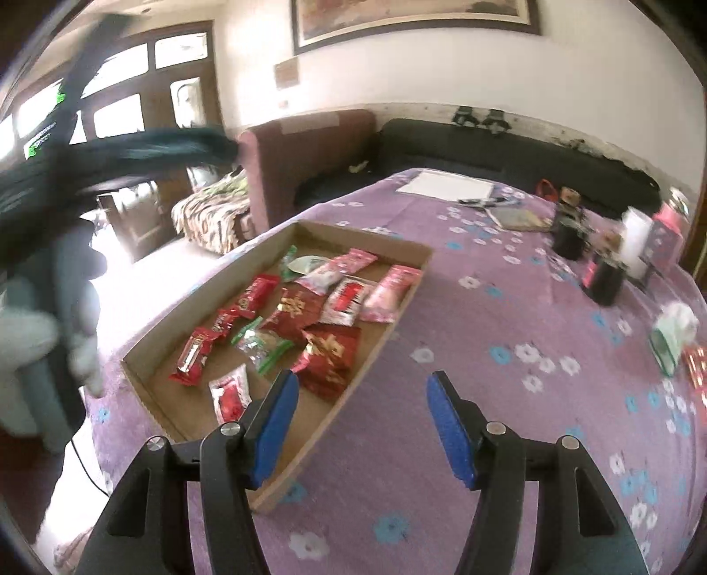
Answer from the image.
What's the extra depth of the spot at 466,170 beyond the spot at 328,429?
A. 0.551 m B. 1.090 m C. 0.278 m
Answer: B. 1.090 m
How far away does the spot at 366,392 sit from the point where this was shot?
A. 0.133 m B. 0.209 m
Answer: B. 0.209 m
Which is closer: the spot at 571,241, the spot at 363,501?
A. the spot at 571,241 B. the spot at 363,501
Answer: B. the spot at 363,501
Along the camera's optical axis, how much farther is the spot at 328,115 than the spot at 412,504?
A. 0.592 m B. 1.191 m
Answer: B. 1.191 m
